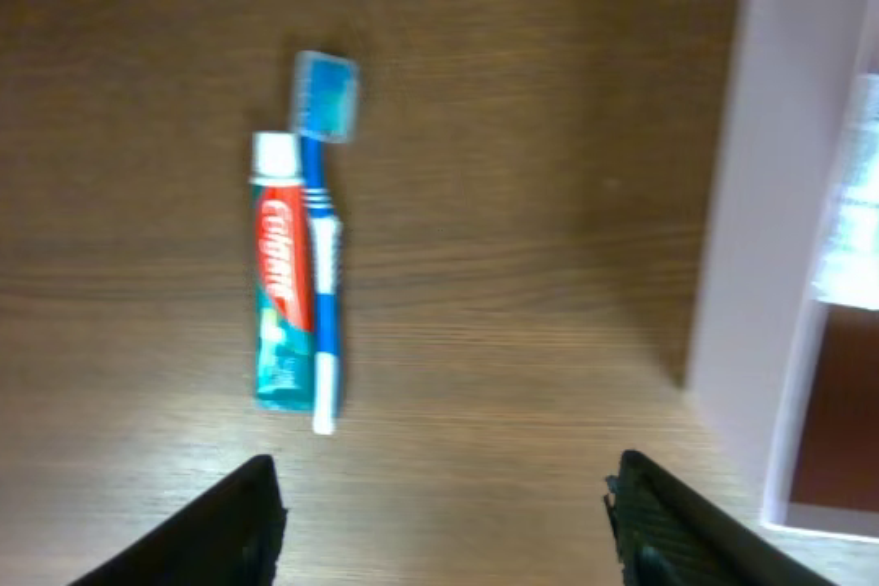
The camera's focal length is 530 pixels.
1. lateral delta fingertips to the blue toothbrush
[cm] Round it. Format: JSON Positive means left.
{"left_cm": 5}
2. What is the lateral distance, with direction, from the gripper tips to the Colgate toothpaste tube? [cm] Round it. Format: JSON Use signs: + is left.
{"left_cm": 8}
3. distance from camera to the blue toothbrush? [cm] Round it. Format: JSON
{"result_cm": 23}
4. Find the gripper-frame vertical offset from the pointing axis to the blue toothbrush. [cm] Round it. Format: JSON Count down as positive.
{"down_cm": -6}
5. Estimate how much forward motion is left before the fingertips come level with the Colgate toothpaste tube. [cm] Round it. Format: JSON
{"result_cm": 16}
